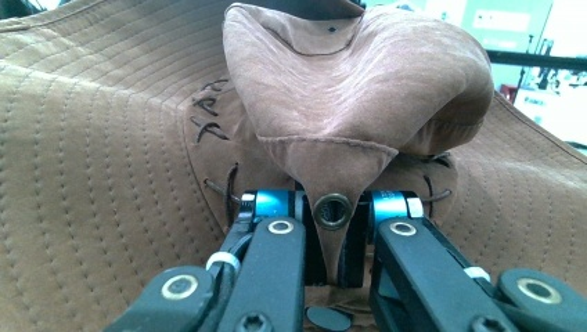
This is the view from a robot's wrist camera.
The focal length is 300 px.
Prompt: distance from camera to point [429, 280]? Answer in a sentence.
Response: The range from the camera to point [429, 280] is 5.9 cm.

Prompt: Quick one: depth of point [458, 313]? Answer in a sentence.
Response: From where the picture was taken, point [458, 313] is about 5.1 cm away.

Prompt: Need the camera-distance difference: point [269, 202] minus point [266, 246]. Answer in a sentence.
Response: Along the depth axis, point [269, 202] lies beyond point [266, 246] by 2.2 cm.

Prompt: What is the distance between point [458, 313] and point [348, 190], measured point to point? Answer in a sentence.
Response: The vector from point [458, 313] to point [348, 190] has a length of 4.1 cm.

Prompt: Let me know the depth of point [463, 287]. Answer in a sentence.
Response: From where the picture was taken, point [463, 287] is about 5.7 cm away.

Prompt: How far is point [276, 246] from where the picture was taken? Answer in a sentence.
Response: From the viewpoint of this photo, point [276, 246] is 6.9 cm away.

